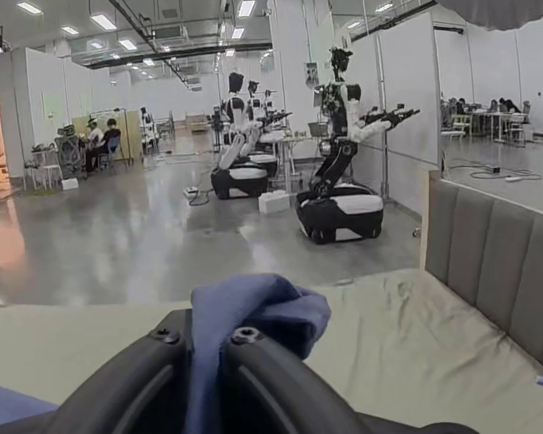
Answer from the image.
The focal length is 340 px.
1. Which object has the greater depth, the surface at (139, 3) or the surface at (280, 226)?
The surface at (139, 3).
2. Give the 3D distance separating the surface at (74, 177) and the surface at (78, 275). Round it.
Around 16 feet.
3. What's the depth to the surface at (78, 275)? Round it.
Around 8 feet.
4. How far is the surface at (320, 366) from me, looking through this camera? Round it.
Around 3 feet.
5. Camera distance of the surface at (74, 177)? Round it.
Around 21 feet.
6. What distance is the surface at (214, 215) from the camera at? Round it.
Around 12 feet.
7. Depth estimate for the surface at (358, 291), please. Round it.
Around 4 feet.
